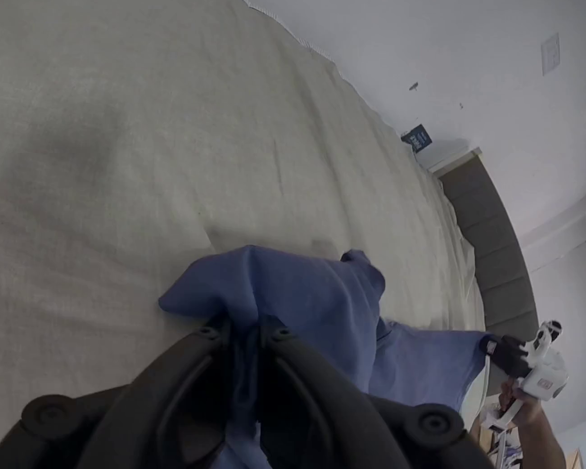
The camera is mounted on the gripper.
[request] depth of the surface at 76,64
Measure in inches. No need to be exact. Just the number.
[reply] 3
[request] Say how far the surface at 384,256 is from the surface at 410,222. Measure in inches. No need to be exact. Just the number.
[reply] 8
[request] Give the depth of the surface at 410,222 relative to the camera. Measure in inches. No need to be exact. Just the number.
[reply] 18
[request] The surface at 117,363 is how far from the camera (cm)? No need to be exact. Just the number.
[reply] 7
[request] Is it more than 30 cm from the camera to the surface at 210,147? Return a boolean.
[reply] False
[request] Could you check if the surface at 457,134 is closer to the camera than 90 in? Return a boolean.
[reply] True
